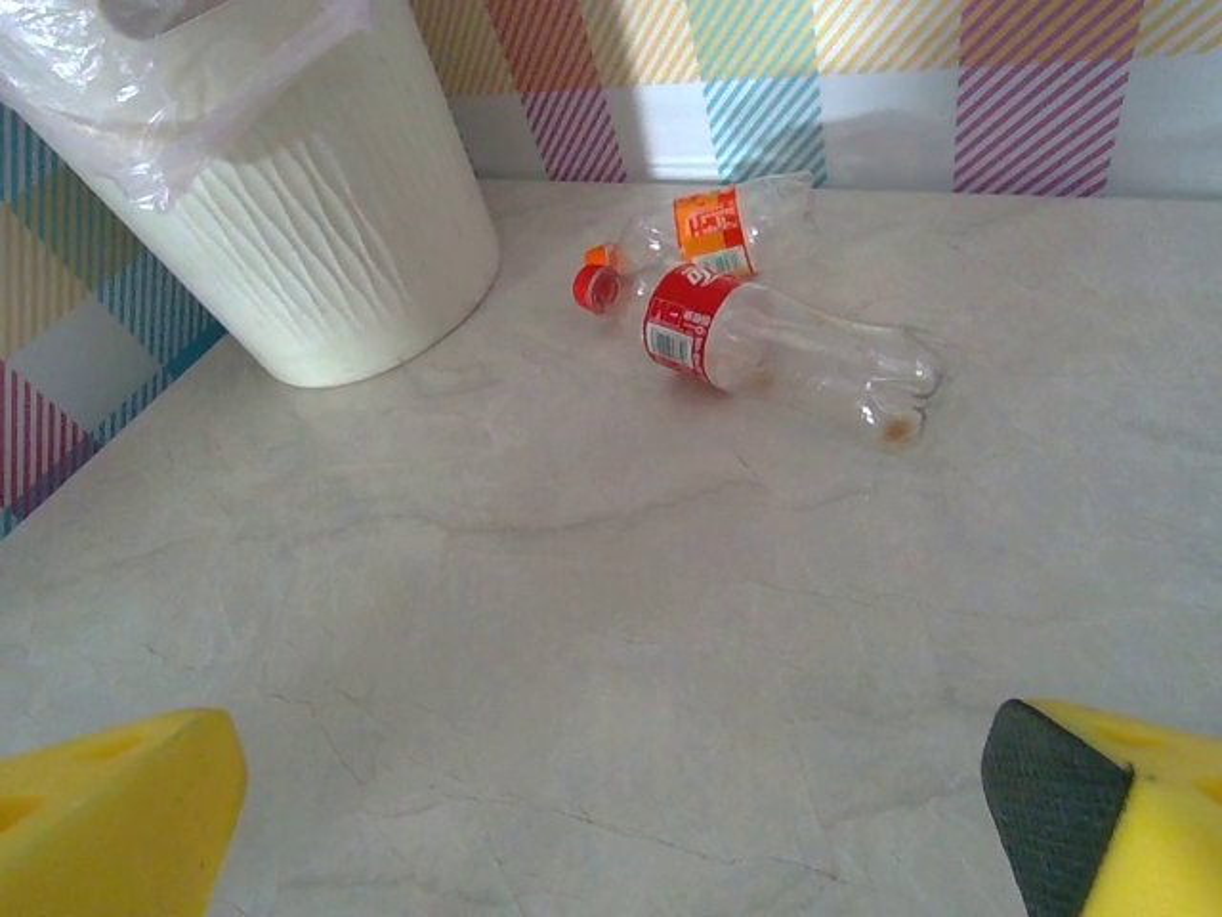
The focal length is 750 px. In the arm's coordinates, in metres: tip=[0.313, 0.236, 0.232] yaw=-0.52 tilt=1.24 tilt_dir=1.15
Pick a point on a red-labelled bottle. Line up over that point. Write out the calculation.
Red-labelled bottle: at (783, 344)
Spot straight below the gripper: below the picture
Gap right in the picture ≈ 0.046 m
Gap up in the picture ≈ 0.275 m
Picture right, in the arm's axes = (cos(yaw), sin(yaw)) = (cos(-0.52), sin(-0.52)) = (0.868, -0.497)
Picture up, in the arm's axes = (-sin(yaw), cos(yaw)) = (0.497, 0.868)
Move = gap right × picture right + gap up × picture up = 0.046 × (0.868, -0.497) + 0.275 × (0.497, 0.868) = (0.177, 0.216) m
New position = tip + move = (0.313, 0.236) + (0.177, 0.216) = (0.490, 0.452) m
Length of the move = √(0.177² + 0.216²) = 0.279 m
Lined up already (within 0.02 m)? 0.279 ≥ 0.02, so no
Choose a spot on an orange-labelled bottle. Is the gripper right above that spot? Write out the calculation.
Orange-labelled bottle: at (716, 220)
Spot straight below the gripper: below the picture
Gap right in the picture ≈ 0.027 m
Gap up in the picture ≈ 0.394 m
Picture right, in the arm's axes = (cos(yaw), sin(yaw)) = (cos(-0.52), sin(-0.52)) = (0.868, -0.497)
Picture up, in the arm's axes = (-sin(yaw), cos(yaw)) = (0.497, 0.868)
Move = gap right × picture right + gap up × picture up = 0.027 × (0.868, -0.497) + 0.394 × (0.497, 0.868) = (0.219, 0.329) m
New position = tip + move = (0.313, 0.236) + (0.219, 0.329) = (0.532, 0.565) m
Length of the move = √(0.219² + 0.329²) = 0.395 m
Lined up (within 0.02 m)? 0.395 ≥ 0.02, so no
